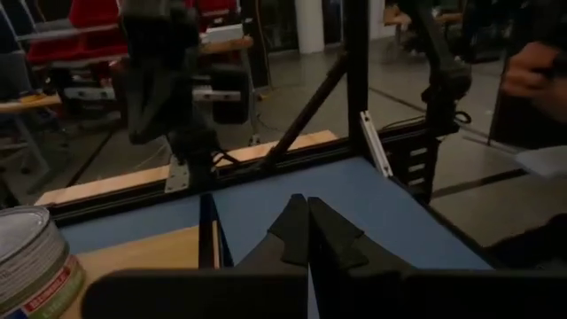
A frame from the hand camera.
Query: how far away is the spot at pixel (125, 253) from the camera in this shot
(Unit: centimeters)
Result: About 26.5 centimetres
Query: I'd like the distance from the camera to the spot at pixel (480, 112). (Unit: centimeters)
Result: About 296.2 centimetres
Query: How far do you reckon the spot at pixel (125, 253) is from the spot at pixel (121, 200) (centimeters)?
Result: About 39.6 centimetres
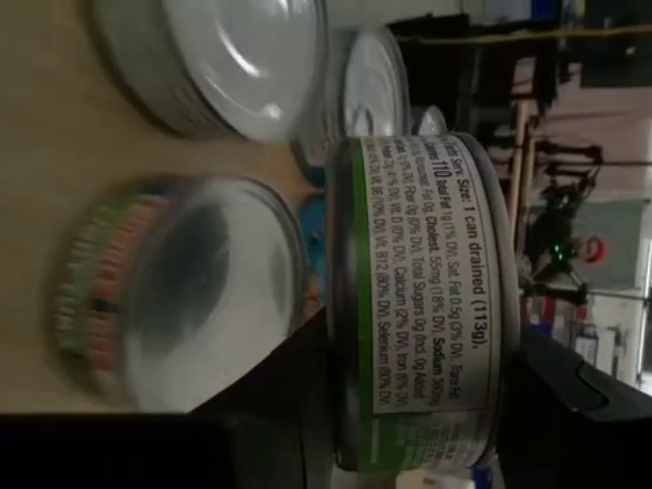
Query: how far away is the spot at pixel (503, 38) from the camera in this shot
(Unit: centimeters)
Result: About 257.2 centimetres
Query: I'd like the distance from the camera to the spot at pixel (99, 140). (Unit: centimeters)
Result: About 13.8 centimetres
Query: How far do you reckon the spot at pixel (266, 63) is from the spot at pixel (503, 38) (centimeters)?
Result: About 290.0 centimetres
